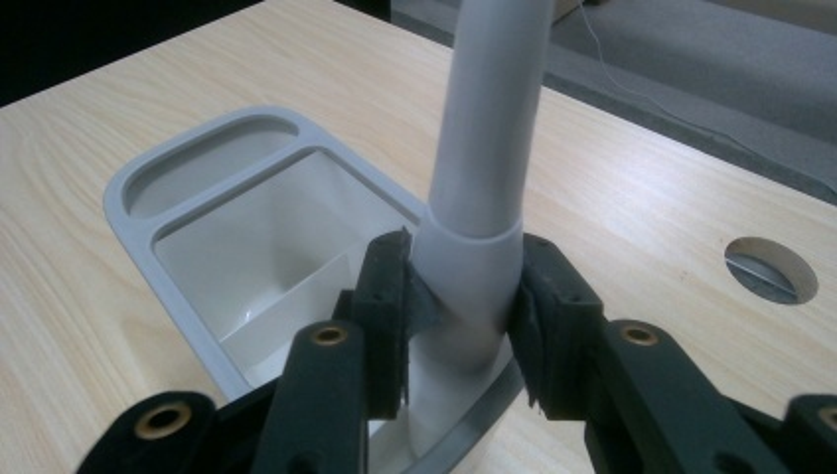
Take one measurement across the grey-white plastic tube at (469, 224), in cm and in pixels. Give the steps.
Physical size ≈ 1.9 cm
Opposite edges: (423, 219), (521, 231)
Apparent size = √((521 - 423)² + (231 - 219)²) = 99 px
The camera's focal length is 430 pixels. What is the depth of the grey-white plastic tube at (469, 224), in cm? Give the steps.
Distance = focal length × physical size / apparent size = 430 × 1.9 / 99 = 8.3 cm
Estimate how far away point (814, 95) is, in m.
1.53
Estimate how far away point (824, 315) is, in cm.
24.2
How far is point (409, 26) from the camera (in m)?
1.77
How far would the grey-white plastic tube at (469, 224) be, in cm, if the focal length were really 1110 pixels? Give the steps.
Distance = focal length × physical size / apparent size = 1110 × 1.9 / 99 = 21.3 cm
